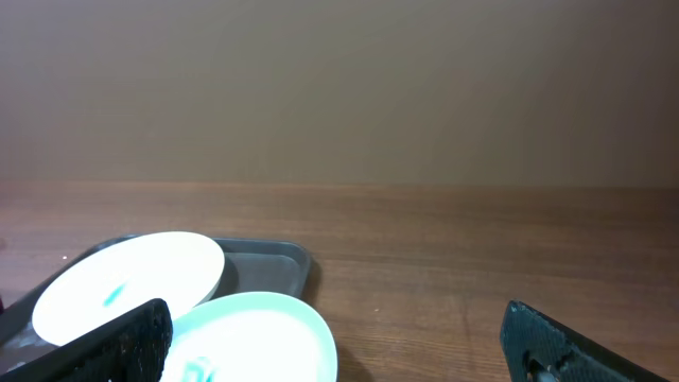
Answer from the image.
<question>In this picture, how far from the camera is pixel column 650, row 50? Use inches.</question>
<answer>~19.1 in</answer>
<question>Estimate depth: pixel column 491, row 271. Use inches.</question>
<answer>~15.5 in</answer>
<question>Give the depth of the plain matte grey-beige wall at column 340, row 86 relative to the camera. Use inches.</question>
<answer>~22.1 in</answer>
